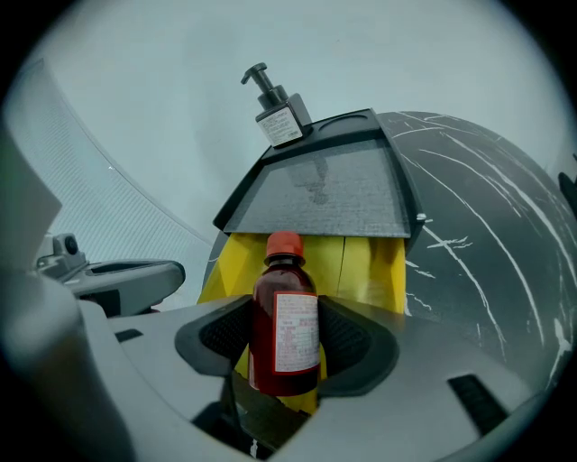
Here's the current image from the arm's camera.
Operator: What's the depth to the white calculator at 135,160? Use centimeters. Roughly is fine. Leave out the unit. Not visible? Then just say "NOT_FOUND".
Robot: NOT_FOUND
Operator: Please report the distance between the lens and the spot at pixel 324,189. Use centimeters. Roughly is fine. Leave out the unit.
Robot: 13
